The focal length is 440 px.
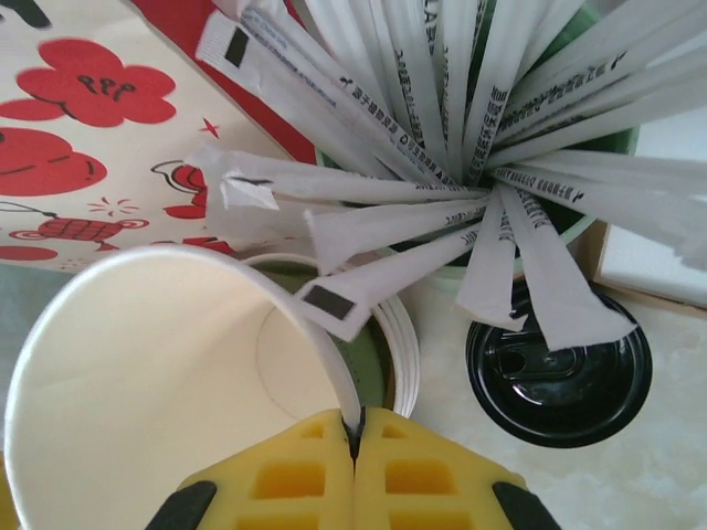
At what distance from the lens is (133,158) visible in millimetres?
159

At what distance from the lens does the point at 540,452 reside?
26.8cm

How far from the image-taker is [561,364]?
247 millimetres

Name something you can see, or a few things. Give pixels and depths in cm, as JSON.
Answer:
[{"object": "top lidless cup", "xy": [144, 364], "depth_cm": 13.2}]

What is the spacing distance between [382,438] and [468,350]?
18.1cm

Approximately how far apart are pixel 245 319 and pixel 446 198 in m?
0.087

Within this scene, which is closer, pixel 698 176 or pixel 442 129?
pixel 698 176

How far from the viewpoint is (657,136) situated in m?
0.226

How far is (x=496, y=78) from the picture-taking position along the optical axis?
6.08 inches

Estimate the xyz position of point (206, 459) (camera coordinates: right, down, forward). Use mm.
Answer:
(-49, 64, 144)

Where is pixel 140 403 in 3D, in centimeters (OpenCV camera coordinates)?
(-6.6, 4.1, 13.3)

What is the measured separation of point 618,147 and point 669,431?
205 mm

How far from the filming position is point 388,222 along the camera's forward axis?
0.126 m

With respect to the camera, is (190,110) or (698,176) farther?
(190,110)

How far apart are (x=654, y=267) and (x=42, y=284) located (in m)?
0.459

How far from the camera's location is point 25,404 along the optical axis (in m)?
0.102

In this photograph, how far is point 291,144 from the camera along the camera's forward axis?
165mm

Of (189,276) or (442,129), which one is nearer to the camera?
(189,276)
